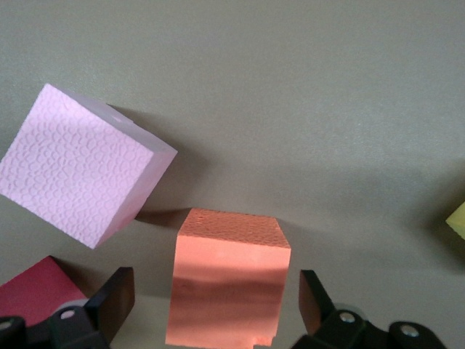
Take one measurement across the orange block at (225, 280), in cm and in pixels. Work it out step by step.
Real size ≈ 5.6 cm
Endpoints: (174, 275), (284, 287)
Apparent size = √((284 − 174)² + (287 − 275)²) = 111 px
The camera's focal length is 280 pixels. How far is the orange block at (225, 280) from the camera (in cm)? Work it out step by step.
Depth = focal length × real size / apparent size = 280 × 5.6 / 111 = 14.1 cm
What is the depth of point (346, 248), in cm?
20.3
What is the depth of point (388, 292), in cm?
20.7
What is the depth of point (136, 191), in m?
0.150
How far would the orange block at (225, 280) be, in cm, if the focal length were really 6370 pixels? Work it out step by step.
Depth = focal length × real size / apparent size = 6370 × 5.6 / 111 = 321.4 cm
